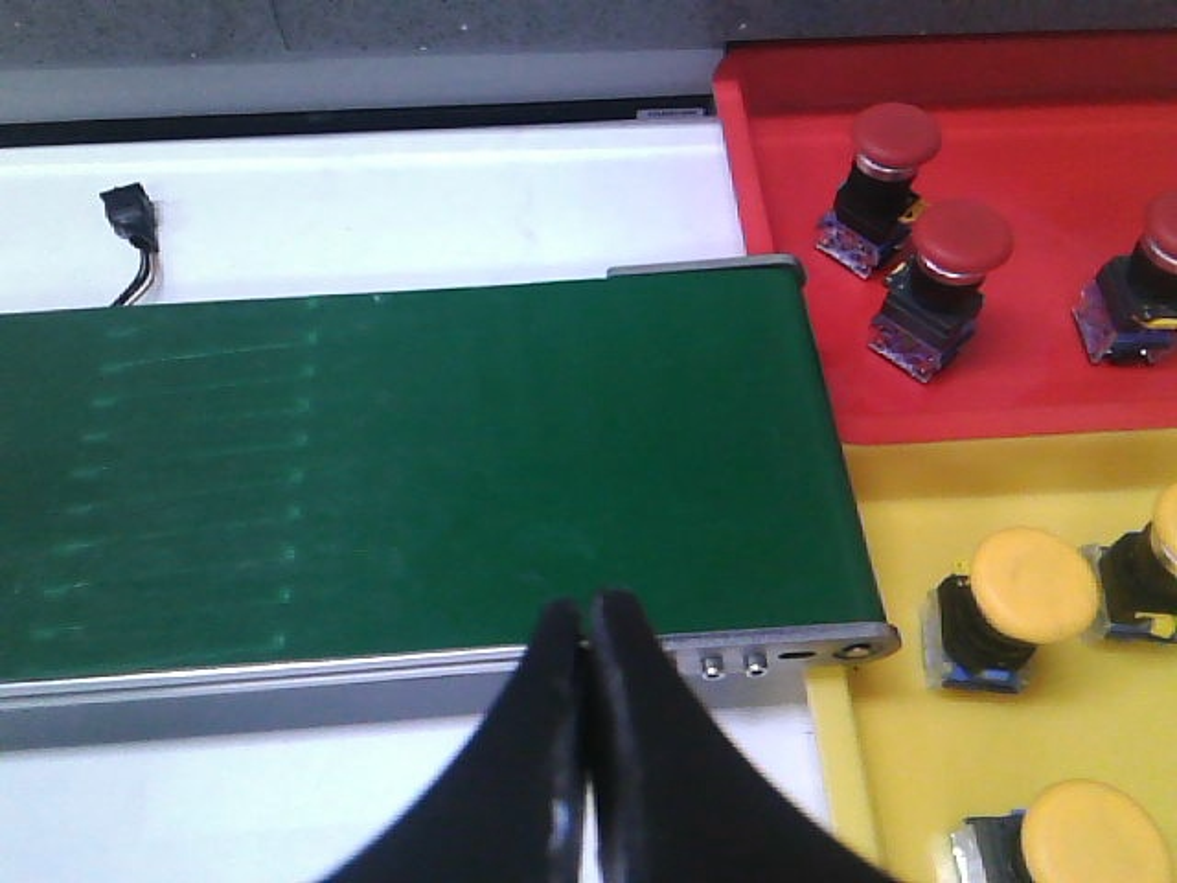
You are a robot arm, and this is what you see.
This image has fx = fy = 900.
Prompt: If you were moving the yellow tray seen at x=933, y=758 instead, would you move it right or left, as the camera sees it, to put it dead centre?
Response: Left

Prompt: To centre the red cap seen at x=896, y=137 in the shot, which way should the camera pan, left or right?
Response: Right

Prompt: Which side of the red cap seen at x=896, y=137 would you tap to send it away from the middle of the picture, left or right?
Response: Left

